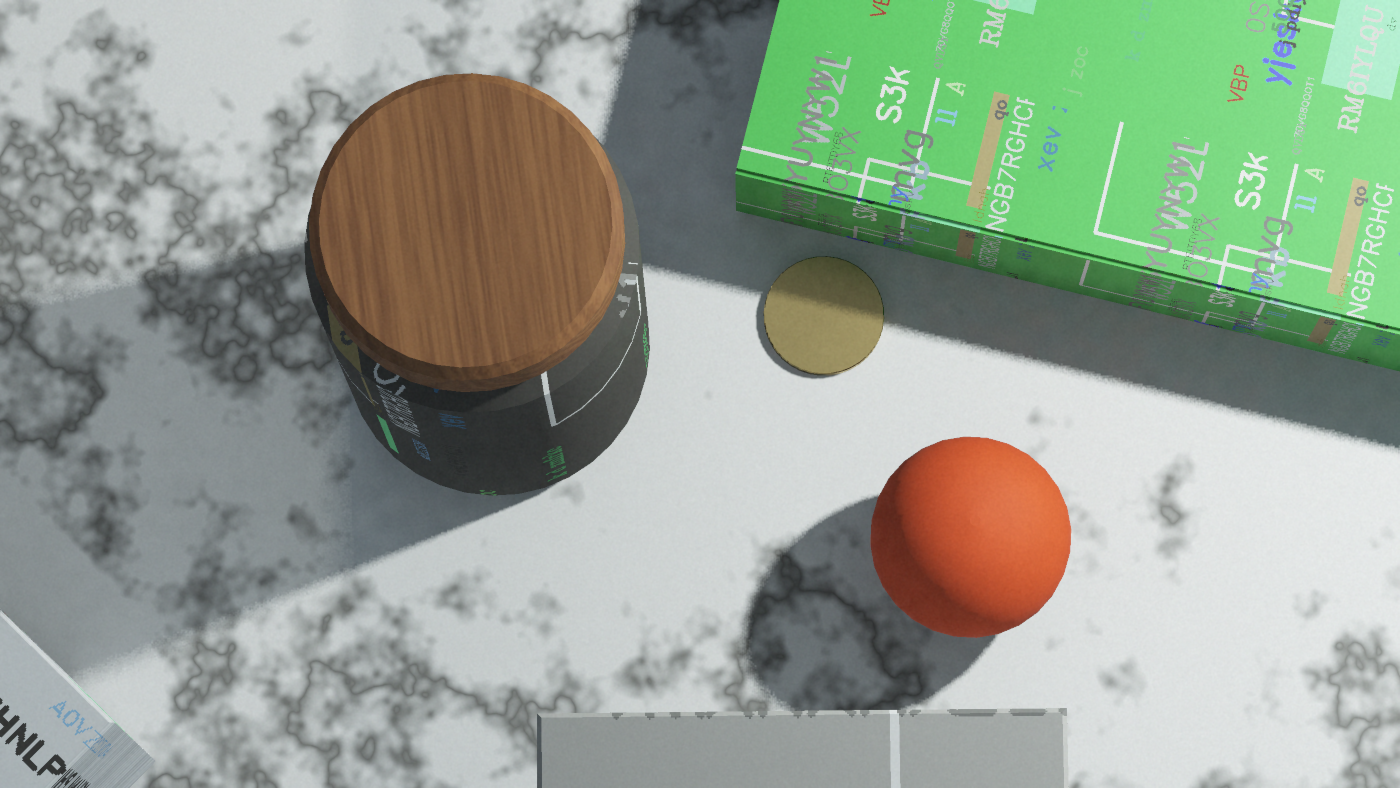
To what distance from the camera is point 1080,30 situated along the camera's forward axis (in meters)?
0.960

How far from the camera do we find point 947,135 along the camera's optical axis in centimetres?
95.6

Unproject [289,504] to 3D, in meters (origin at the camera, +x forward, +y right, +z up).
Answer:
(0.977, -0.083, -0.022)

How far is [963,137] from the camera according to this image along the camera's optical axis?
3.136 ft

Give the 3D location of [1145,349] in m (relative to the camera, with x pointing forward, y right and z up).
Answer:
(0.981, 0.091, 0.009)

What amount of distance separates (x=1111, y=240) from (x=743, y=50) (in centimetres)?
9.3

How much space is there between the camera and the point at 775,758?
0.793 m

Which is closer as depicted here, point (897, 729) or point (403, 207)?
point (897, 729)

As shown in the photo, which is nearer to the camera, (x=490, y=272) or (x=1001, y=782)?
(x=1001, y=782)

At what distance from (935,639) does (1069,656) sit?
27mm

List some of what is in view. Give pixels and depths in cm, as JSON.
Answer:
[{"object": "jar", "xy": [480, 282], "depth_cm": 86.7}]

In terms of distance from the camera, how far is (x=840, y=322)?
981mm

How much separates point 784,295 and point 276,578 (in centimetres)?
11.8

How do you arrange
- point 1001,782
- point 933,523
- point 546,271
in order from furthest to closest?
1. point 933,523
2. point 546,271
3. point 1001,782

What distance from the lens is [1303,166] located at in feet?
3.130

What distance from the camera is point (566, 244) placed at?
0.868 meters

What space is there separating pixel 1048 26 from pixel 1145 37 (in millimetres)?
19

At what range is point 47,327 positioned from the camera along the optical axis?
3.231 ft
